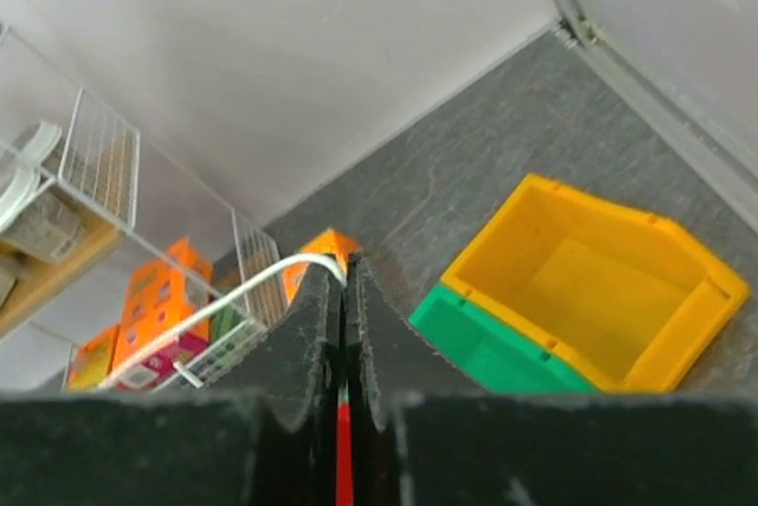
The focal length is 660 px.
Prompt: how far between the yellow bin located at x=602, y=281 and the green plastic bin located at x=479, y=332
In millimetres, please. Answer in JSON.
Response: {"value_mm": 113}

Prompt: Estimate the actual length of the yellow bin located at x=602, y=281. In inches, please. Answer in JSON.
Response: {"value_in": 7.1}

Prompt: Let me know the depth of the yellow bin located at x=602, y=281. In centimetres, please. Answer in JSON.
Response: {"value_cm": 53.3}

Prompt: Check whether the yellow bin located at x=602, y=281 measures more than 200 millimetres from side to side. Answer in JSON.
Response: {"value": false}

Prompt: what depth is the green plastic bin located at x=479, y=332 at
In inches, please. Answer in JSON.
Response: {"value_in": 20.1}

